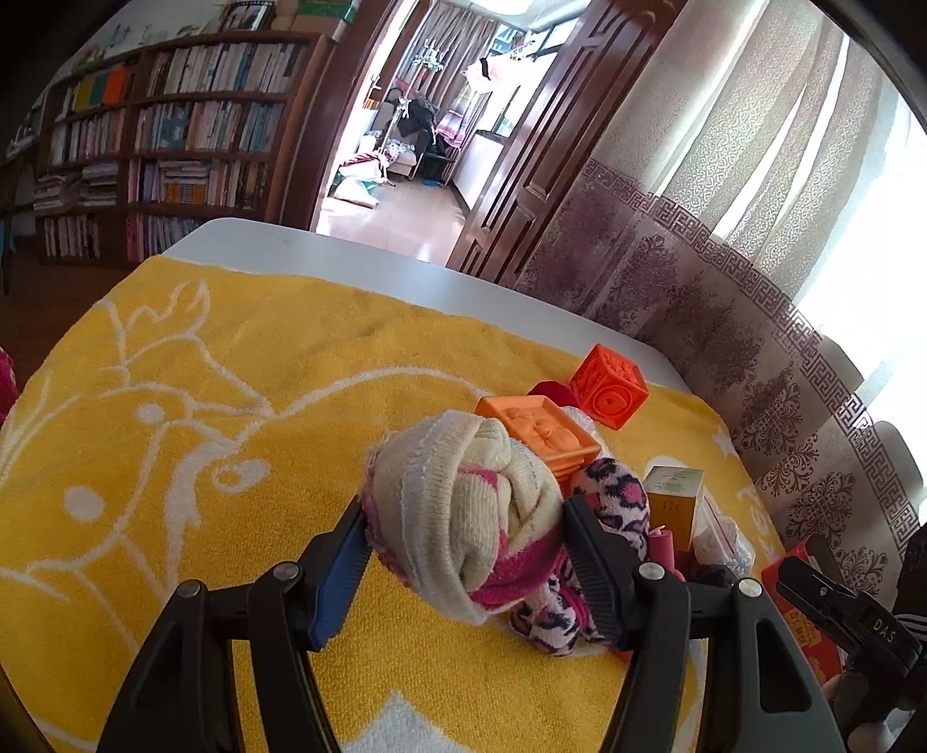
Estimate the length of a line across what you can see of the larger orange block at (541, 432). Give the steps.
True span ≈ 6.0 cm
Endpoints: (501, 396), (581, 468)
Span in the image = √((581 − 501)² + (468 − 396)²) = 108 px
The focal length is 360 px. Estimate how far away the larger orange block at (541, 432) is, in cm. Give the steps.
Distance from the camera = focal length × true span / span in the image = 360 × 6.0 / 108 = 20.0 cm
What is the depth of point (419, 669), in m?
0.125
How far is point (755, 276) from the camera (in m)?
0.401
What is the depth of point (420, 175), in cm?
363.7
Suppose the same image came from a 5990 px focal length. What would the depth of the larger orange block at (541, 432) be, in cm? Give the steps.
Distance from the camera = focal length × true span / span in the image = 5990 × 6.0 / 108 = 332.8 cm
